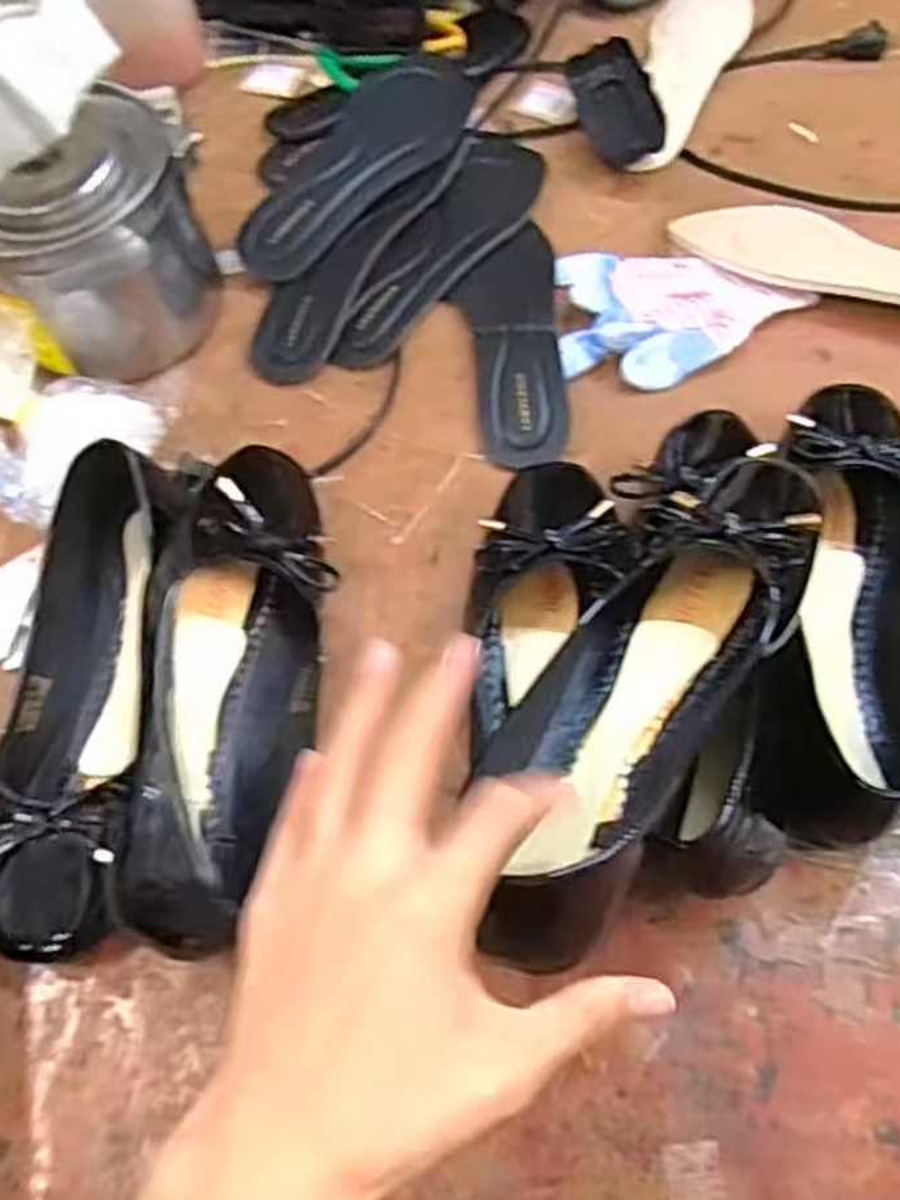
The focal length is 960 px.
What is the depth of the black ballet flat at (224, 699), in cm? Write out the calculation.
Edges: (266, 445), (192, 957)
Physical span ≈ 24.0 cm
Span in pixels = sqrt((266 - 192)^2 + (957 - 445)^2) = 517 px
Depth = focal length * physical span / span in pixels = 960 * 24.0 / 517 = 44.6 cm
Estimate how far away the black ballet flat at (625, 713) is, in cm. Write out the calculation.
Edges: (781, 459), (482, 953)
Physical span ≈ 23.5 cm
Span in pixels = sqrt((781 - 482)^2 + (953 - 459)^2) = 577 px
Depth = focal length * physical span / span in pixels = 960 * 23.5 / 577 = 39.1 cm
